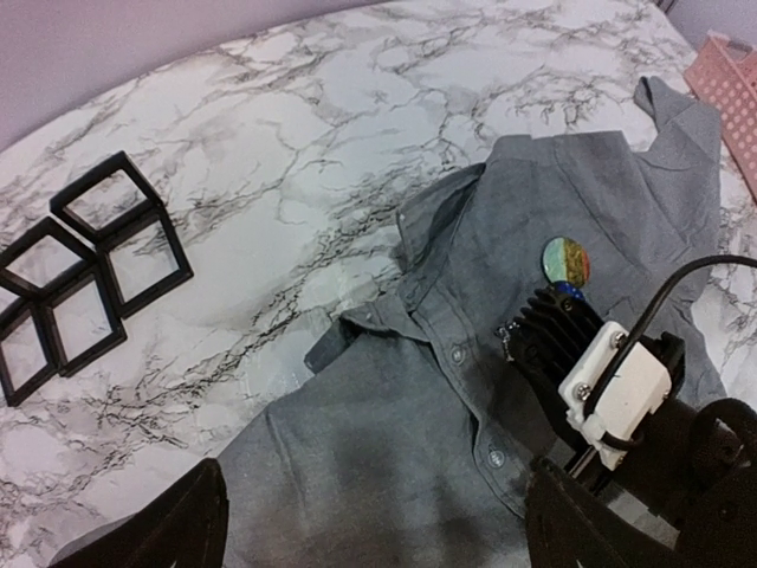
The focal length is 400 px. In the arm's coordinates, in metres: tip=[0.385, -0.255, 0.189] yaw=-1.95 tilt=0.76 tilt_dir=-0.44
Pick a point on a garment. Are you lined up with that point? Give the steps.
Garment: pixel (393, 462)
Going straight down, the gripper lands at: (361, 441)
Error right in the picture ≈ 0.020 m
Error up in the picture ≈ -0.013 m
Picture right, in the arm's axes = (cos(yaw), sin(yaw)) = (cos(-1.95), sin(-1.95)) = (-0.370, -0.929)
Picture up, in the arm's axes = (-sin(yaw), cos(yaw)) = (0.929, -0.370)
Move = error right · picture right + error up · picture up = 0.020 · (-0.370, -0.929) + (-0.013) · (0.929, -0.370) = (-0.019, -0.014) m
New position = tip + move = (0.385, -0.255) + (-0.019, -0.014) = (0.366, -0.269) m
Distance to move = √((-0.019)² + (-0.014)²) = 0.024 m
Lined up (within 0.02 m)? 0.024 ≥ 0.02, so no
